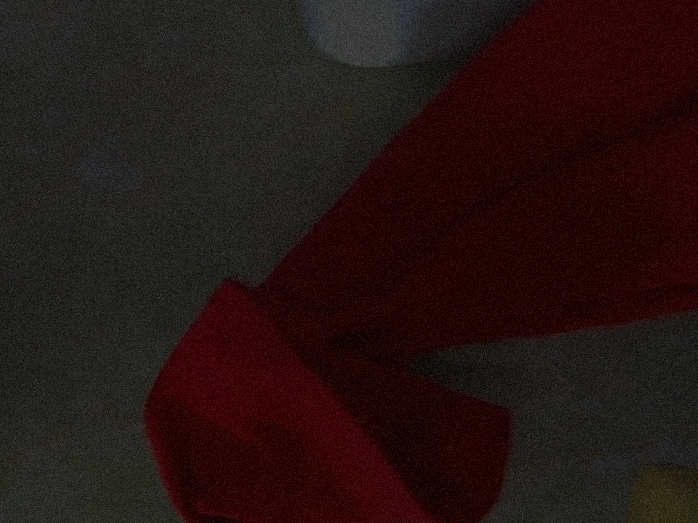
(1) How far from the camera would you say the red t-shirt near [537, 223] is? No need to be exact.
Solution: ~268 mm
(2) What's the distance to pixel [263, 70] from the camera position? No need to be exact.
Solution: ~340 mm
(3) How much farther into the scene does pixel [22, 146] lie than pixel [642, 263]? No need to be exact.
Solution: ~58 mm
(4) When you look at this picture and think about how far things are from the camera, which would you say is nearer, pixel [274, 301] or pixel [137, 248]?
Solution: pixel [274, 301]
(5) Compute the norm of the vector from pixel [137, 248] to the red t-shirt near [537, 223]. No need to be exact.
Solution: ~185 mm
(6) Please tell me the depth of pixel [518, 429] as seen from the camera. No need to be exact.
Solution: ~270 mm
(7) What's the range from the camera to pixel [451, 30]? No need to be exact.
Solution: ~306 mm
